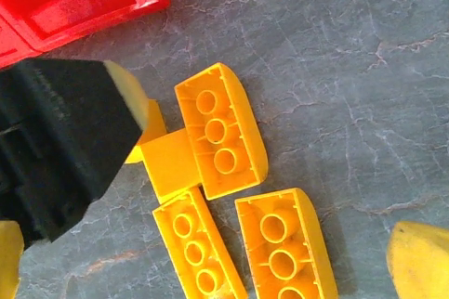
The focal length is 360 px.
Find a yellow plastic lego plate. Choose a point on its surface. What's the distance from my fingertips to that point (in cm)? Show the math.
Where the fingertips would meet: pixel (205, 239), depth: about 9.3 cm
Yellow plastic lego plate: pixel (226, 142), depth: about 18.5 cm
Ahead = object depth - fingertip depth = 18.5 - 9.3 = 9.2 cm
Right of the fingertips: about 1.1 cm
Down from the fingertips: about -1.5 cm
Straight-line distance = sqrt(ahead^2 + right^2 + down^2) = sqrt(9.2^2 + 1.1^2 + (-1.5)^2) = 9.4 cm
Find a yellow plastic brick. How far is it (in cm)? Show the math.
Position in the image: (286, 252)
Edge pixels: (252, 272), (326, 254)
Span in the image = sqrt((326 - 252)^2 + (272 - 254)^2) = 76 px
Actual span: about 3.5 cm
Depth = focal length * actual span / span in the image = 360 * 3.5 / 76 = 16.6 cm
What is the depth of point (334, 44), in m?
0.18
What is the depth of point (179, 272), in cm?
20.2
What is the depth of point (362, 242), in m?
0.16
